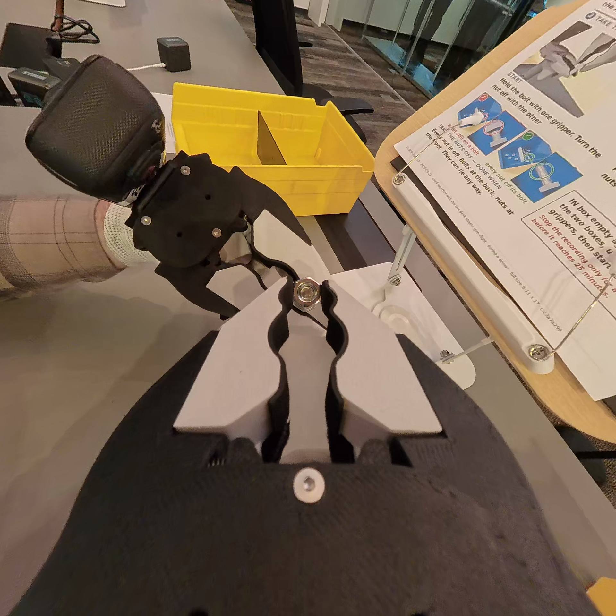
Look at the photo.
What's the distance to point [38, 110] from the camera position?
Approximately 45.2 centimeters
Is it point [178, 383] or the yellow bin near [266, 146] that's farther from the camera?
The yellow bin near [266, 146]
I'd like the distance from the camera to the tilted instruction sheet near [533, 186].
Approximately 21.8 centimeters
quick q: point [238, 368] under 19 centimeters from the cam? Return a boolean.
True
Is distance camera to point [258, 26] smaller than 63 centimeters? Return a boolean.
False
